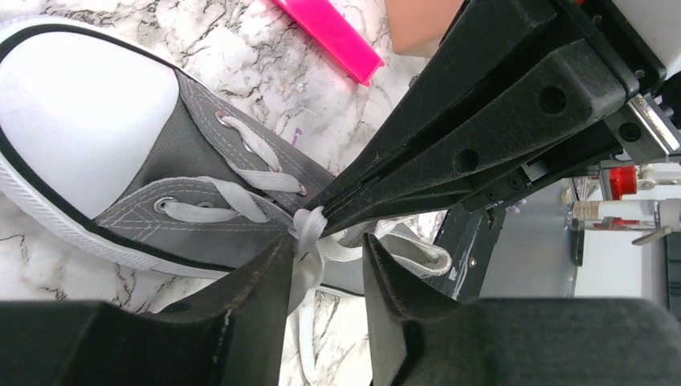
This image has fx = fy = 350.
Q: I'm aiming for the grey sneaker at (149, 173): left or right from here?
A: Left.
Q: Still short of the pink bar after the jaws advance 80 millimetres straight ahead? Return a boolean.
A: True
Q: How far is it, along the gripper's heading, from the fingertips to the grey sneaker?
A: Approx. 12 millimetres.
